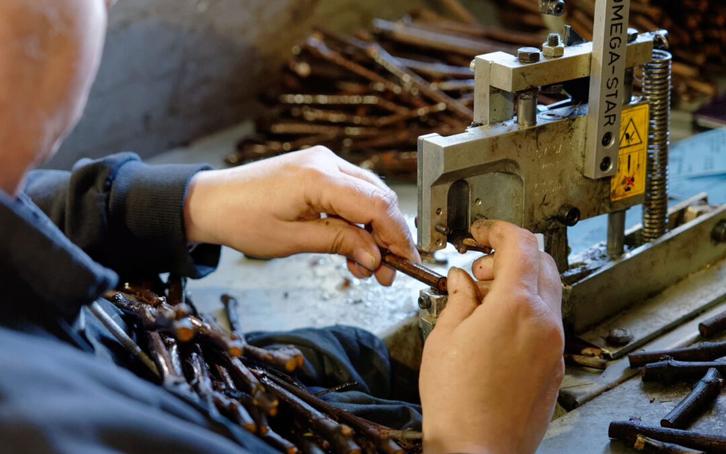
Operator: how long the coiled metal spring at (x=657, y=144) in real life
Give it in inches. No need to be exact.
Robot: 5 in
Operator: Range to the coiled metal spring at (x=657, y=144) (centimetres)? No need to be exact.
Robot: 77 cm
